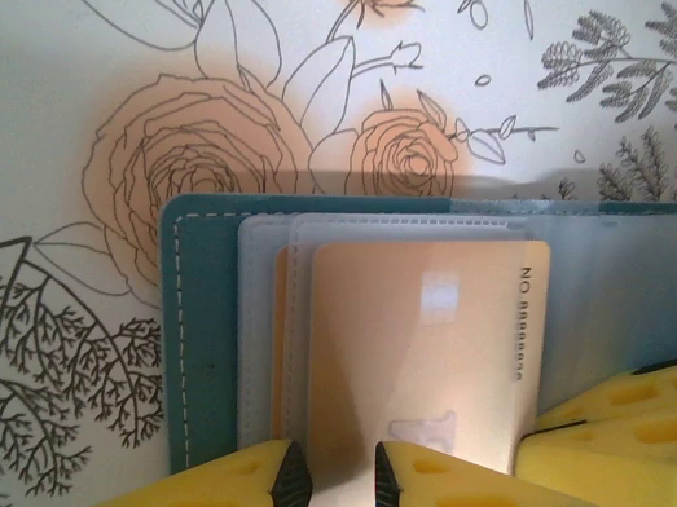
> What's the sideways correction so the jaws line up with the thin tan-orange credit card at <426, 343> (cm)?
right: 2 cm
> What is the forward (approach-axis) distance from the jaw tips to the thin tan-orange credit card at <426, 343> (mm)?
about 13 mm
